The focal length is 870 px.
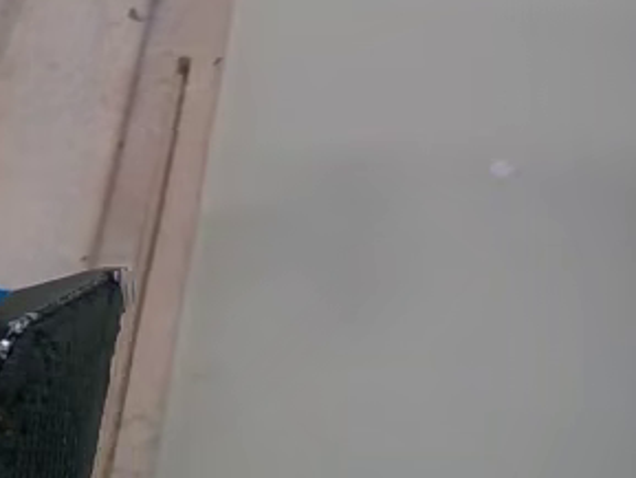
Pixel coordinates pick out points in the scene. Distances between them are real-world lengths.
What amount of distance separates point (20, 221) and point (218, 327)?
0.047 m

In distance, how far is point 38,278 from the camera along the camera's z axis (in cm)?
17.3

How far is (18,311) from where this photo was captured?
8.1 centimetres

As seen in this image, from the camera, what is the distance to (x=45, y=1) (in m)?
0.213

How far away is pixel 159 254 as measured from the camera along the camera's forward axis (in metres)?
0.178

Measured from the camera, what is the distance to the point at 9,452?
0.071 m

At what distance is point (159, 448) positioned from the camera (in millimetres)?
160

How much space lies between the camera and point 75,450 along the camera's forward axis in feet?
0.285

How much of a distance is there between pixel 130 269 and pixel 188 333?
0.017 metres

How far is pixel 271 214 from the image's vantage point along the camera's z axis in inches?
7.42

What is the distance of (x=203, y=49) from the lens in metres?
0.208

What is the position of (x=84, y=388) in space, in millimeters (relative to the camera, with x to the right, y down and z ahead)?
(-24, 16, 91)

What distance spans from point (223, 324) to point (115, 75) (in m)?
0.068

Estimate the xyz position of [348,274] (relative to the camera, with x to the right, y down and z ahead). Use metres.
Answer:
(0.007, 0.007, 0.183)

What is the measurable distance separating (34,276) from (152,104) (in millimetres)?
49

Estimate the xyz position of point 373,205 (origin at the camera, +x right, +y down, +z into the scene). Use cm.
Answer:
(1.2, -0.7, 19.3)
